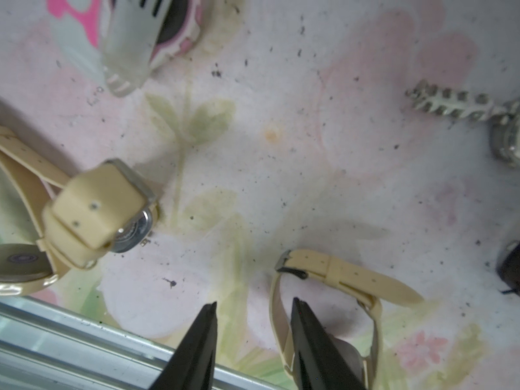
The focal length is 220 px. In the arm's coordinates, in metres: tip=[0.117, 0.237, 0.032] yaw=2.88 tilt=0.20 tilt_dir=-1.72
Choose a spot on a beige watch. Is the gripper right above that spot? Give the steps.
Beige watch: pixel (342, 274)
Going straight down, the gripper lands at: (254, 278)
Error right in the image ≈ 0.038 m
Error up in the image ≈ 0.018 m
Image right, in the arm's axes = (cos(yaw), sin(yaw)) = (cos(2.88), sin(2.88)) = (-0.966, 0.259)
Image up, in the arm's axes = (-sin(yaw), cos(yaw)) = (-0.259, -0.966)
Move = error right * image right + error up * image up = 0.038 * (-0.966, 0.259) + 0.018 * (-0.259, -0.966) = (-0.041, -0.008) m
Goal = tip + move = (0.117, 0.237) + (-0.041, -0.008) = (0.076, 0.229) m
Length of the move = sqrt((-0.041)^2 + (-0.008)^2) = 0.042 m
Lined up (within 0.02 m)? 0.042 >= 0.02, so no
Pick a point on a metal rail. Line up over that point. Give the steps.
Metal rail: pixel (44, 330)
Going straight down, the gripper lands at: (254, 278)
Error right in the image ≈ -0.130 m
Error up in the image ≈ -0.041 m
Image right, in the arm's axes = (cos(yaw), sin(yaw)) = (cos(2.88), sin(2.88)) = (-0.966, 0.259)
Image up, in the arm's axes = (-sin(yaw), cos(yaw)) = (-0.259, -0.966)
Move = error right * image right + error up * image up = -0.130 * (-0.966, 0.259) + (-0.041) * (-0.259, -0.966) = (0.136, 0.006) m
Goal = tip + move = (0.117, 0.237) + (0.136, 0.006) = (0.253, 0.243) m
Length of the move = sqrt(0.136^2 + 0.006^2) = 0.136 m
Already lined up (within 0.02 m)? 0.136 >= 0.02, so no
